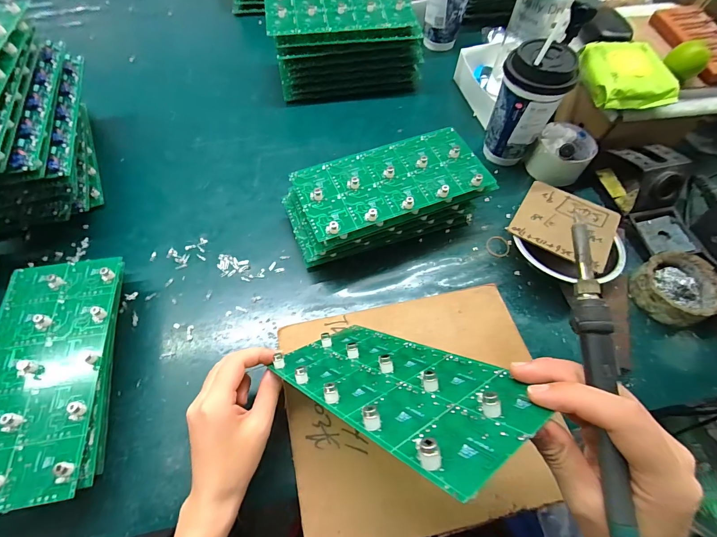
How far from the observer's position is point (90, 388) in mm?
310

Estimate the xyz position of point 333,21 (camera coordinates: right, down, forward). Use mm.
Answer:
(-39, -385, 546)

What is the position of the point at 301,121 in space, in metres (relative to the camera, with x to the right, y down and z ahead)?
(-0.095, -0.246, 0.582)

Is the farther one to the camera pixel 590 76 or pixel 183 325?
pixel 590 76

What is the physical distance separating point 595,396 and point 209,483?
0.270 m

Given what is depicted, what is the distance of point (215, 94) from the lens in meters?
0.625

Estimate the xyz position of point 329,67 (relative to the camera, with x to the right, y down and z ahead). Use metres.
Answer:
(-0.047, -0.331, 0.574)

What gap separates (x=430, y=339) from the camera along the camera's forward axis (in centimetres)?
37.7

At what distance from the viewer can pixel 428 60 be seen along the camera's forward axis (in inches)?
27.65

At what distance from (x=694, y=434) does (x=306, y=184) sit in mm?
665

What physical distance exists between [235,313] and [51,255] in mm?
261

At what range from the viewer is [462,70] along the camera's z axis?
0.621 meters

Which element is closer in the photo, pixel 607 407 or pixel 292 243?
pixel 607 407

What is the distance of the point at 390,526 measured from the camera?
0.290 meters

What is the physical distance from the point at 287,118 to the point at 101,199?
30.3 centimetres

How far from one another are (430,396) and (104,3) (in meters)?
1.080

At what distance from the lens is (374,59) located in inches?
23.35

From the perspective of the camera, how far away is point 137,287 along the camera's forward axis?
0.422m

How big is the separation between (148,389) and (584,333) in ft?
1.306

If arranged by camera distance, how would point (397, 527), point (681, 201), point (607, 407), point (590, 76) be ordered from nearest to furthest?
point (607, 407)
point (397, 527)
point (590, 76)
point (681, 201)

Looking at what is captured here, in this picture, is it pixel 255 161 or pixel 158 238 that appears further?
pixel 255 161

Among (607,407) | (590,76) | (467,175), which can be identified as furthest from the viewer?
(590,76)

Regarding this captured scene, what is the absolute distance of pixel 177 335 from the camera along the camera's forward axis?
0.394 m
